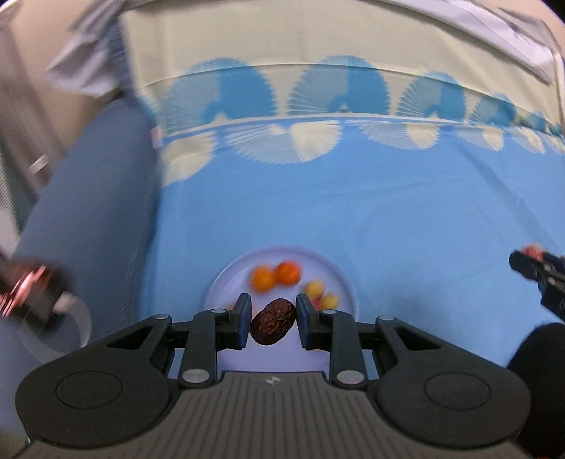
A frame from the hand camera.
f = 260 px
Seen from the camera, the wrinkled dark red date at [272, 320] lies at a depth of 130 millimeters.
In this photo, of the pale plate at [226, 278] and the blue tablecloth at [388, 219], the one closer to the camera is the pale plate.
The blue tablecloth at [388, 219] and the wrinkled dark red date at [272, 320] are 368 millimeters apart.
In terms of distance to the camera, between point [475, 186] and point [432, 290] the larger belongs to point [475, 186].
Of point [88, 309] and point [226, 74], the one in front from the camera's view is point [88, 309].
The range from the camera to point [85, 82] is 429 millimeters.
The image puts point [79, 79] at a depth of 413 millimeters.
